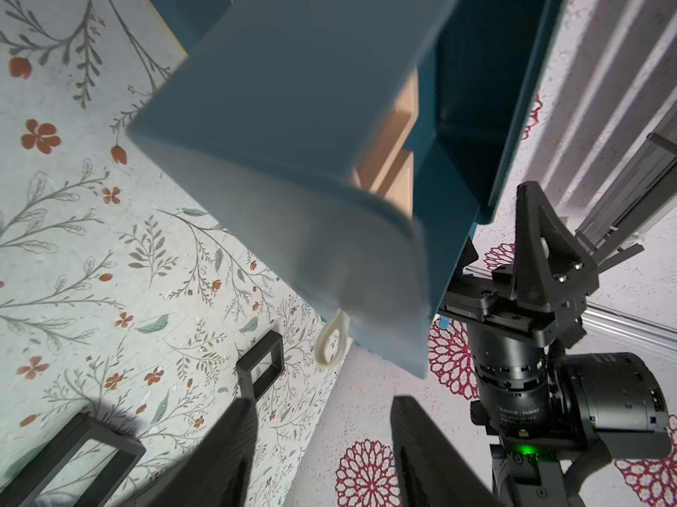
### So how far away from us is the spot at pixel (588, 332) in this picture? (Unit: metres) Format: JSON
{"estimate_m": 0.690}

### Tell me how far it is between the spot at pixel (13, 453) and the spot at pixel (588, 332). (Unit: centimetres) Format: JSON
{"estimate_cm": 95.3}

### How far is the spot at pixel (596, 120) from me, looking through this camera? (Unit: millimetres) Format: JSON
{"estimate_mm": 370}

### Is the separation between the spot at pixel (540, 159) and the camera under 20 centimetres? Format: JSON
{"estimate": false}

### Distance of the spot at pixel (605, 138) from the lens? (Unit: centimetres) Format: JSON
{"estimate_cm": 38.2}

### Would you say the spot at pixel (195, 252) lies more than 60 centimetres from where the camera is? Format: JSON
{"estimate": false}

